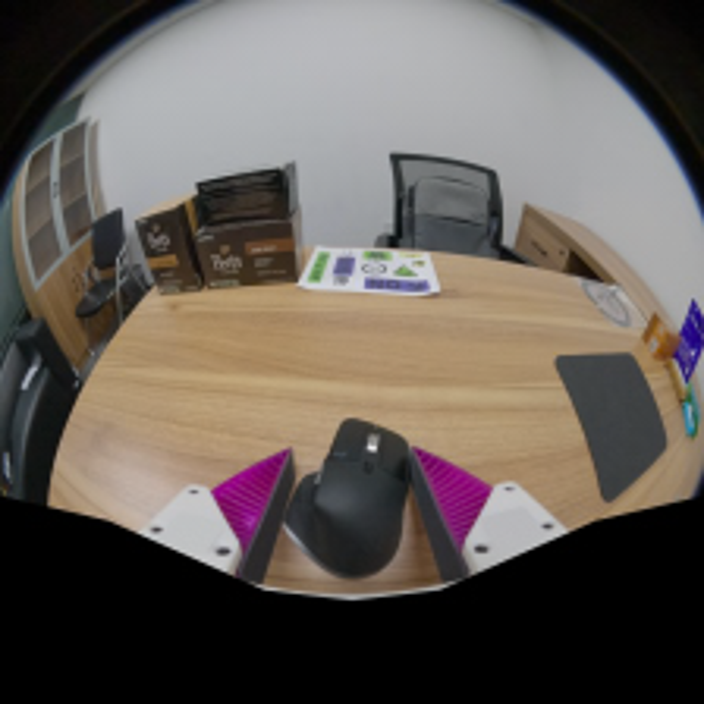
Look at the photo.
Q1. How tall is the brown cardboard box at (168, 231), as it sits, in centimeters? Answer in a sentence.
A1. Its top is 14.6cm up.

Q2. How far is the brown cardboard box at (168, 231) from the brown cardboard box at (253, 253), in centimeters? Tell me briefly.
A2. roughly 13.9cm

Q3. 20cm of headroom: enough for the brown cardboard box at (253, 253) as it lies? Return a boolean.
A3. True

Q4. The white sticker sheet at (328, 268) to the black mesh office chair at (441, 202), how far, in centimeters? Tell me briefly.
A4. Around 54.3cm.

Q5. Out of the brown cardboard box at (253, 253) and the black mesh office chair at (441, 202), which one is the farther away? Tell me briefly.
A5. Looks like the black mesh office chair.

